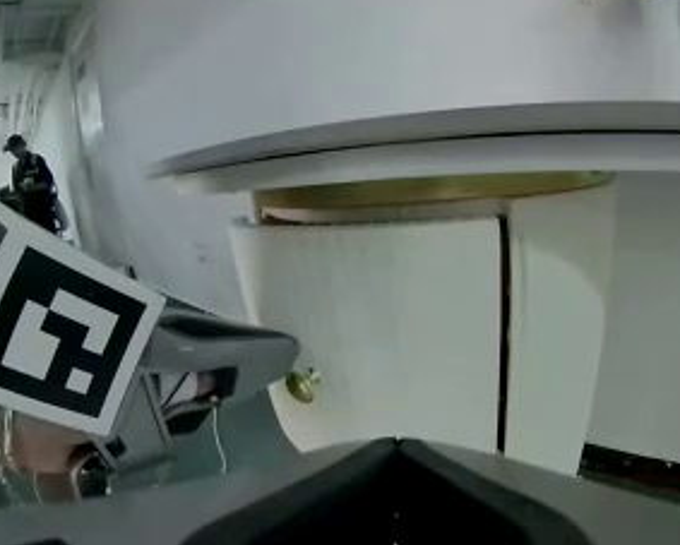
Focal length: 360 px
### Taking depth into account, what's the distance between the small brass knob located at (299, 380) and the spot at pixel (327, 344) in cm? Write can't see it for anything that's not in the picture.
4.6 centimeters

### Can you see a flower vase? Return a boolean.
false

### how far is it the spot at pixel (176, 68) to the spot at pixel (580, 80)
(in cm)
155.1 centimeters

